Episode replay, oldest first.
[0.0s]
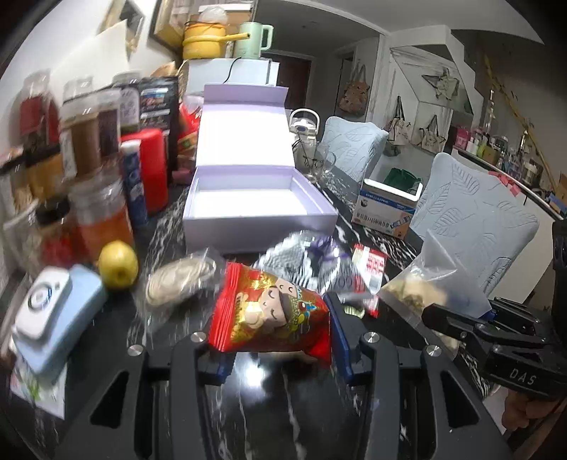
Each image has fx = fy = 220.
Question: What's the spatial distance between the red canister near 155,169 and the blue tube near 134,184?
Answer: Just about 5.6 centimetres.

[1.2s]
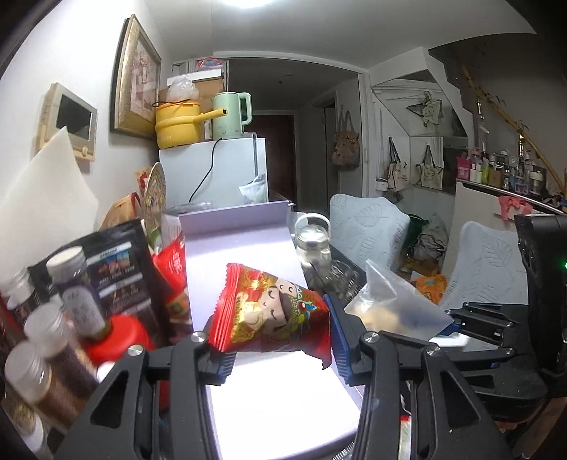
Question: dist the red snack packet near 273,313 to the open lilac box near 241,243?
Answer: 35.8 centimetres

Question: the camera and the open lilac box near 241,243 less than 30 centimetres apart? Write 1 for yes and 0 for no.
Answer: 0

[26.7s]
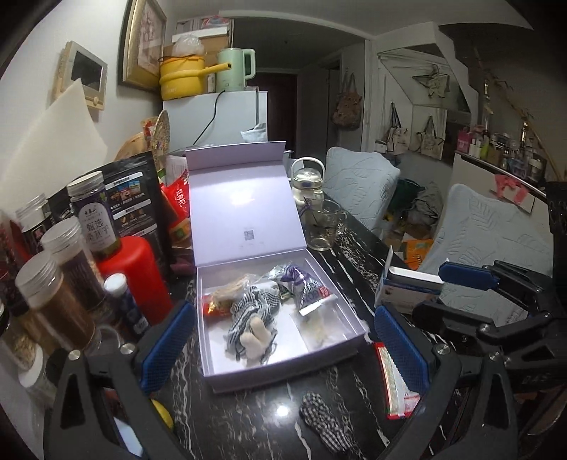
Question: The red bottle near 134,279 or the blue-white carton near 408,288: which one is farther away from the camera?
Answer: The blue-white carton is the more distant one.

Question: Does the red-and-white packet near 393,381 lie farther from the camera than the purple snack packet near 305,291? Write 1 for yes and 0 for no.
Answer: 0

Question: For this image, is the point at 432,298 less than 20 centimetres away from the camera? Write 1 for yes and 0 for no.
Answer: 0

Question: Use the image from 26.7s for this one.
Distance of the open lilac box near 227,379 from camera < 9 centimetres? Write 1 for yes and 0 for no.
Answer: 0

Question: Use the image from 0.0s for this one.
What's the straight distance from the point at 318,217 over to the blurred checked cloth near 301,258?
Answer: approx 9.6 centimetres

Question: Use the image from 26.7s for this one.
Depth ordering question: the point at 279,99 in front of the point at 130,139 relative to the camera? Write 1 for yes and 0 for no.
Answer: 0

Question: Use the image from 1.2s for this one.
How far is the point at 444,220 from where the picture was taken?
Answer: Close to 169.6 centimetres.

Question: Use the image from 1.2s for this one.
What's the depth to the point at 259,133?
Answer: It's 350.8 centimetres away.

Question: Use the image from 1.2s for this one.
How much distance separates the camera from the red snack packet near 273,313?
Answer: I'd say 8.5 centimetres.

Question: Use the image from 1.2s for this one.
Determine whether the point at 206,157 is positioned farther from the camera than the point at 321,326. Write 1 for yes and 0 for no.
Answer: 1

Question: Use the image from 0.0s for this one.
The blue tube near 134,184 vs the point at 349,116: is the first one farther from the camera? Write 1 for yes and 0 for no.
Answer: 0

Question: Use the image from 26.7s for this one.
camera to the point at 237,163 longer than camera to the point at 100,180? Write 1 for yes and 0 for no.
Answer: 1

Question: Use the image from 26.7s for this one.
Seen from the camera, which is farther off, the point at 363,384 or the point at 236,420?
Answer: The point at 363,384, it's more distant.

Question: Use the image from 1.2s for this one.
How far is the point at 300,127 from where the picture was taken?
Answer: About 344.7 centimetres.

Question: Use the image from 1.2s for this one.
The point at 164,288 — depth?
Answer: I'd say 34.1 centimetres.

